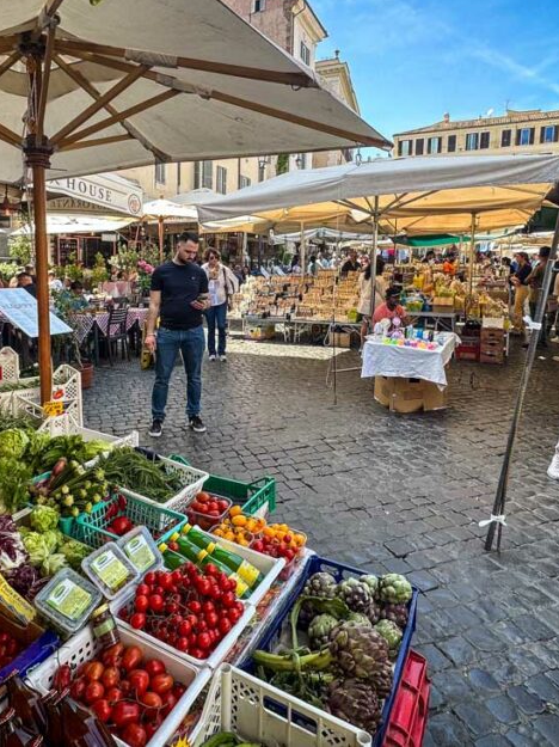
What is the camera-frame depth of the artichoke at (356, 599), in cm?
226.8
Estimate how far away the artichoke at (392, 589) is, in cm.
230.7
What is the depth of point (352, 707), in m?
1.773
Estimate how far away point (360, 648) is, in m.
1.940
